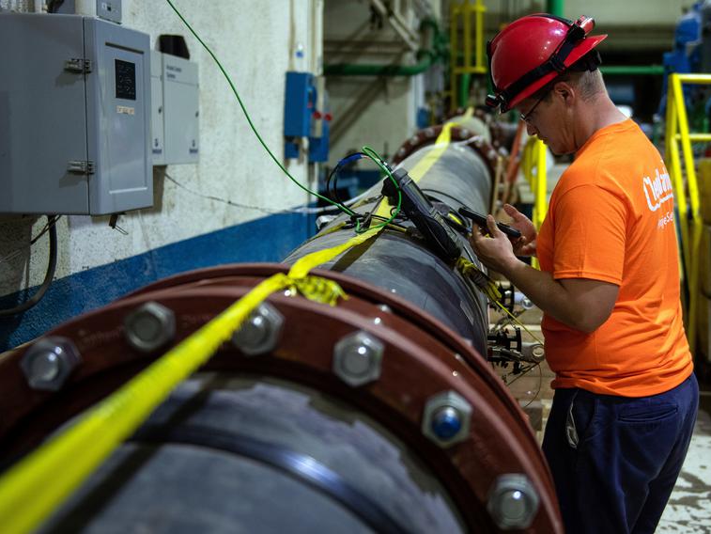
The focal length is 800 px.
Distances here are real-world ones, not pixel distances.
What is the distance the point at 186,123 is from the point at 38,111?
3.43 ft

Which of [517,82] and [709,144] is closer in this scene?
[517,82]

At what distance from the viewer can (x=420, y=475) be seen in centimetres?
86

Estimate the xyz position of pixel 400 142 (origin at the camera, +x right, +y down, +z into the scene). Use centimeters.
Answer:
(49, -136, 876)

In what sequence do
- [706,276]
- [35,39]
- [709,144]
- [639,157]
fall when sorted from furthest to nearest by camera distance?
[709,144] → [706,276] → [35,39] → [639,157]

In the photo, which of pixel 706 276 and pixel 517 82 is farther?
pixel 706 276

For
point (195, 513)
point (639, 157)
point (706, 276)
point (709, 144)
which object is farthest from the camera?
point (709, 144)

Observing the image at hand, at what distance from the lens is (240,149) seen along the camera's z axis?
431cm

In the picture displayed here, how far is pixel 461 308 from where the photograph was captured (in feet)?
4.74

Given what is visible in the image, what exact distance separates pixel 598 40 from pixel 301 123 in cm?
352

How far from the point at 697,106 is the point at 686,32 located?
1.32 metres

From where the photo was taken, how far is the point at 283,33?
5.01m

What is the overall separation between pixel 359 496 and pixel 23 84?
1855 mm

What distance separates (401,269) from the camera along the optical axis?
1.36 m

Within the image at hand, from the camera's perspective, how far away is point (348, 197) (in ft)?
25.3

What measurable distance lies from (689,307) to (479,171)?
131cm

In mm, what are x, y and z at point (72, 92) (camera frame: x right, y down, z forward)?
(-784, -483, 2232)

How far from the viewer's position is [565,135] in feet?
5.56

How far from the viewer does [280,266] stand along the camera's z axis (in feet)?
3.44

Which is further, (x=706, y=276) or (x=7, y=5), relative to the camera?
(x=706, y=276)

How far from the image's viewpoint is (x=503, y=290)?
2124mm

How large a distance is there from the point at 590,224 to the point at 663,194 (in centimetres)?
31

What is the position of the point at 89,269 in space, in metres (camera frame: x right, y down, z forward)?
(-0.93, 0.01, 2.81)
